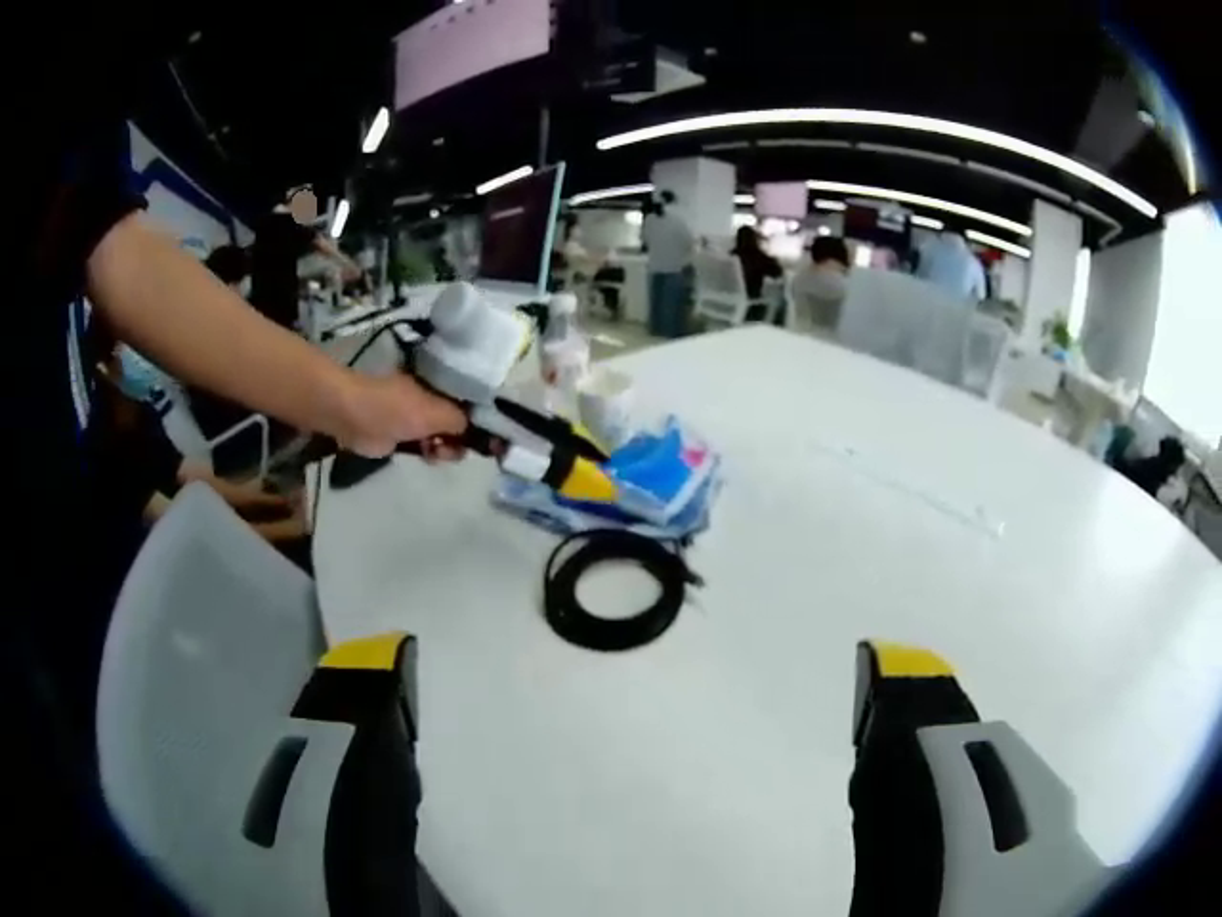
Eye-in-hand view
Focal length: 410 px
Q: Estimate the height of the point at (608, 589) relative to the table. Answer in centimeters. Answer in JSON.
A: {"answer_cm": 0}
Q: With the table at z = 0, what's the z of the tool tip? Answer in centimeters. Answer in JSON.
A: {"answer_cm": 13}
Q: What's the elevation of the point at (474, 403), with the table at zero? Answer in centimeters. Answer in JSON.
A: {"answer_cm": 14}
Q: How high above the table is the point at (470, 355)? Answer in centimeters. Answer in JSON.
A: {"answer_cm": 18}
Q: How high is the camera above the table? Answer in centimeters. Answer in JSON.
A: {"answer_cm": 24}
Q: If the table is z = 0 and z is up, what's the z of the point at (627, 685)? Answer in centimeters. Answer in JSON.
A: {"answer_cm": 0}
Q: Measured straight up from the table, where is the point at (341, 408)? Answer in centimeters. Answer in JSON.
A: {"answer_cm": 16}
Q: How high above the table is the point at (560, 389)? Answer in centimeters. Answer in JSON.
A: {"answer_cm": 6}
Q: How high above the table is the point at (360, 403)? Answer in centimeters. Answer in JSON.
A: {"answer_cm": 16}
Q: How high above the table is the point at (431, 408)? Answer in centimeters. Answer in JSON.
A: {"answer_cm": 15}
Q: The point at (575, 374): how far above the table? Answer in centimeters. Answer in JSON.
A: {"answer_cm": 8}
